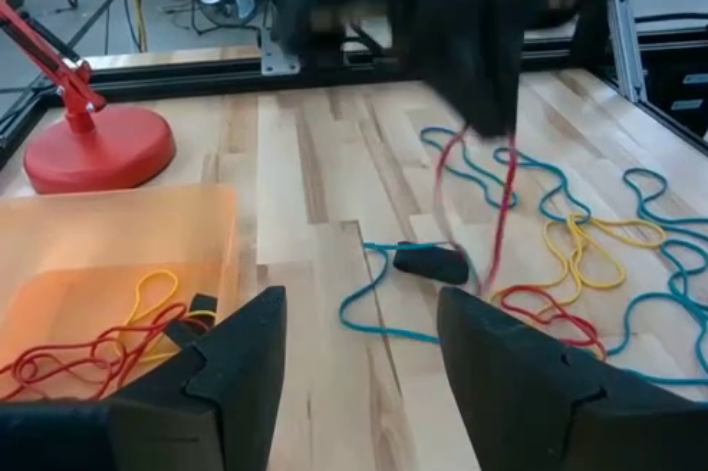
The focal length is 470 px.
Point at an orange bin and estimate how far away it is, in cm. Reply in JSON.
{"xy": [25, 285], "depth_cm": 35.5}
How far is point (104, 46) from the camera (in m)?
3.067
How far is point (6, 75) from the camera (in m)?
2.886
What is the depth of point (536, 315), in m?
0.318
